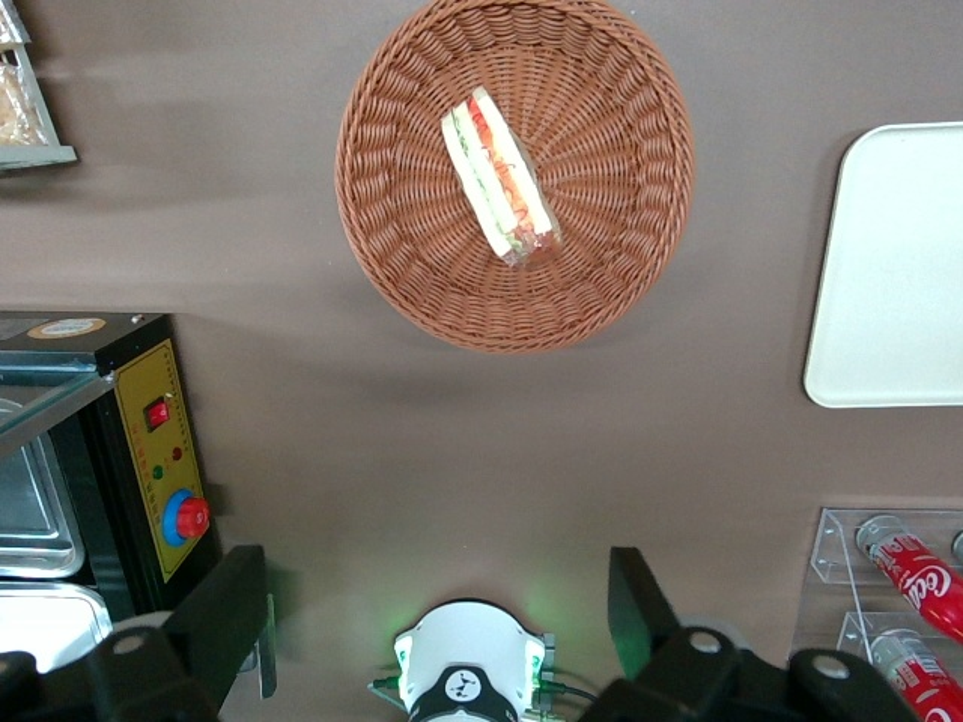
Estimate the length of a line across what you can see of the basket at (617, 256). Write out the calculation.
Physical span: about 29.2 cm
Edge pixels: (334, 176), (692, 176)
Span in pixels = 692 - 334 = 358 px
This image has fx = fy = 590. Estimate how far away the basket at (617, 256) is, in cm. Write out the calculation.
Distance = focal length * physical span / span in pixels = 590 * 29.2 / 358 = 48.1 cm
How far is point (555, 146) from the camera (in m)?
0.501
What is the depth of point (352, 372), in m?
0.608
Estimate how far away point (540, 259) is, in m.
0.543
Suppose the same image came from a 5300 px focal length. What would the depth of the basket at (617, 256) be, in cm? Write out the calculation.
Distance = focal length * physical span / span in pixels = 5300 * 29.2 / 358 = 432.3 cm
